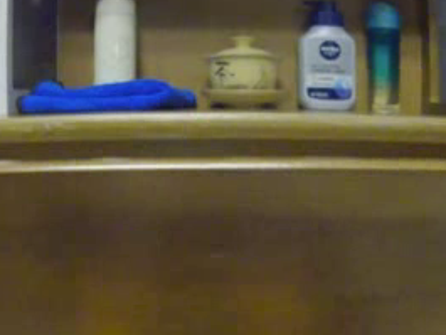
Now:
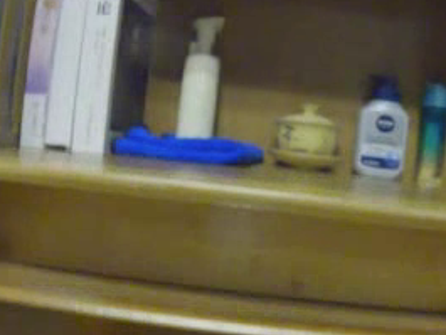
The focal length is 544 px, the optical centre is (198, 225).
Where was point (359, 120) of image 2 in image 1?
[299, 49]
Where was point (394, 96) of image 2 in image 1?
[336, 20]
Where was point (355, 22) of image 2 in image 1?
out of view
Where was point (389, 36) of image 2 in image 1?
out of view
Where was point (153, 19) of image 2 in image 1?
out of view
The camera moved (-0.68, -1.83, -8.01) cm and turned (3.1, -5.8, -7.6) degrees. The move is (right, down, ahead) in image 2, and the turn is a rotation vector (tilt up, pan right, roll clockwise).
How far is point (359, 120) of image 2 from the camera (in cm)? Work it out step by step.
In image 1: (299, 49)
Lens distortion: too large to triangulate
Estimated depth: about 60.7 cm
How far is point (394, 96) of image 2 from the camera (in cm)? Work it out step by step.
In image 1: (336, 20)
Lens distortion: too large to triangulate
Estimated depth: about 59.2 cm
